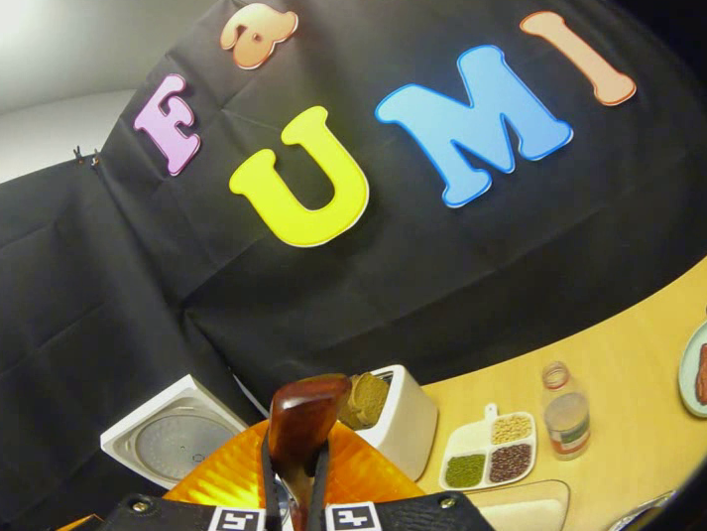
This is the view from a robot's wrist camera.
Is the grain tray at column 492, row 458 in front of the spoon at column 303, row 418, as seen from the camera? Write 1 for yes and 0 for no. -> 0
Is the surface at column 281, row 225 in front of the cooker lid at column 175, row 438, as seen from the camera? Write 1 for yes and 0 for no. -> 0
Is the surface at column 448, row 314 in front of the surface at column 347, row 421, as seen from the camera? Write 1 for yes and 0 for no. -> 0
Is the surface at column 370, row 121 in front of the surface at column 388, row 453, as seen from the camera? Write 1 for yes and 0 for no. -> 0
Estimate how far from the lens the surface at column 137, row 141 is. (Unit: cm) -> 81.7
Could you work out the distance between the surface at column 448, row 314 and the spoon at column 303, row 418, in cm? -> 68.2
